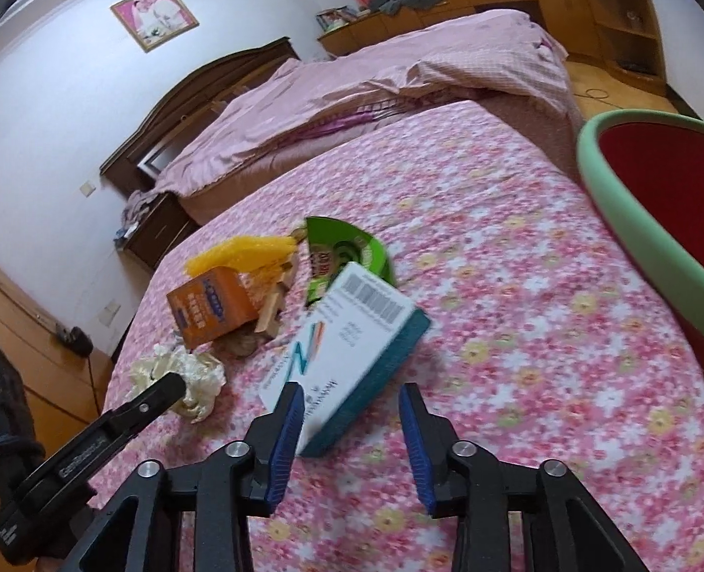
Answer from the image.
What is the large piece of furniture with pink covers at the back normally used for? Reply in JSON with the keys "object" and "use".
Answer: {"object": "bed", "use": "sleeping and resting"}
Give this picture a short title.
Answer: Gripper Over a Cluttered Floral Cloth
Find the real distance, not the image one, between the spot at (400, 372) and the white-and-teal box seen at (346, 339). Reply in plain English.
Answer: The spot at (400, 372) and the white-and-teal box seen at (346, 339) sit about 34 millimeters from each other.
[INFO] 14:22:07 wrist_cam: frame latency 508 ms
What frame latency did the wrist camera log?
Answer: 508 ms
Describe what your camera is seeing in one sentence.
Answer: A black two-fingered gripper reaches toward a small pile of boxes, wrappers and other odds and ends on a pink floral cloth, with a bedroom in the background.
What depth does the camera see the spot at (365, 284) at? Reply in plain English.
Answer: Along the camera's viewing axis, the spot at (365, 284) is 143 millimeters out.
